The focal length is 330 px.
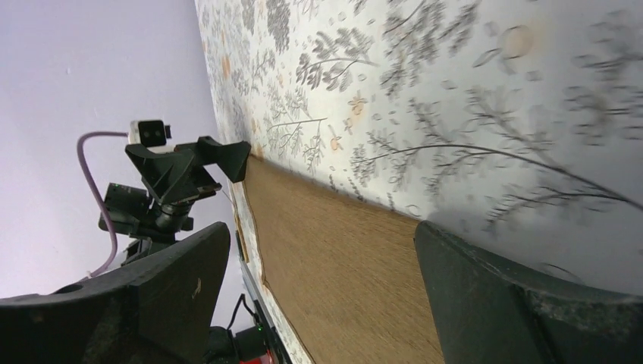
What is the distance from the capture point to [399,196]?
164mm

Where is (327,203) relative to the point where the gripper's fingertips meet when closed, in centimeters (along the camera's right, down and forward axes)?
(0.3, -0.5, 9.4)

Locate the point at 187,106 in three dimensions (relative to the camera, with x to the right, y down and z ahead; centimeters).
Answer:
(-33.5, -19.4, 79.9)

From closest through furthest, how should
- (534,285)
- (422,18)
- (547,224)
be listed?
(534,285), (547,224), (422,18)

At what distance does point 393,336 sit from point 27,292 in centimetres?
93.1

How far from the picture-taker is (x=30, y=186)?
706mm

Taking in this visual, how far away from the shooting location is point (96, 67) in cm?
70.2

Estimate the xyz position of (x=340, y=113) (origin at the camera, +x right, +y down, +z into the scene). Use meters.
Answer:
(0.010, -0.045, 0.203)

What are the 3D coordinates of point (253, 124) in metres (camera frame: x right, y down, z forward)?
(-0.092, -0.079, 0.424)

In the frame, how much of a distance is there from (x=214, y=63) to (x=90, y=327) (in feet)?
2.092

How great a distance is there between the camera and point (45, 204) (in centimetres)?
72.6

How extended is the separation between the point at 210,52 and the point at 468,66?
25.28 inches

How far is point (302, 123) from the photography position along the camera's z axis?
0.267 m

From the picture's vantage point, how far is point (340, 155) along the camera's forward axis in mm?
214

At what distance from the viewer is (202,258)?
0.115 metres

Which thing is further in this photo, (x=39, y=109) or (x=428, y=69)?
(x=39, y=109)

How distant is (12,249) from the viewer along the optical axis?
2.364ft

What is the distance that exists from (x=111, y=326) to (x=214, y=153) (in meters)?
0.467

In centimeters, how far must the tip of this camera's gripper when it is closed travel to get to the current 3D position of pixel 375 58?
8.4

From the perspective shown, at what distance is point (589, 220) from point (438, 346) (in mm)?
100

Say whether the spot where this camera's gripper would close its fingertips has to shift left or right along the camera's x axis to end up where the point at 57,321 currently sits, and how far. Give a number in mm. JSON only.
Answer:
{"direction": "left", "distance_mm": 43}

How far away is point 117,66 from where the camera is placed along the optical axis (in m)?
0.717

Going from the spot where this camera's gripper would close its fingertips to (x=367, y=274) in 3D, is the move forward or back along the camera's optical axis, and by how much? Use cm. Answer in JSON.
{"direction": "forward", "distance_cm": 6.5}

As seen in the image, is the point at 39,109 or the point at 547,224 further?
the point at 39,109

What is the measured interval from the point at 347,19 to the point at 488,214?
0.403 feet

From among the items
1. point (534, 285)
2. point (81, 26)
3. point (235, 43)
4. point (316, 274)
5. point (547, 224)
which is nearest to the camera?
point (534, 285)

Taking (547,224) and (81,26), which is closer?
(547,224)
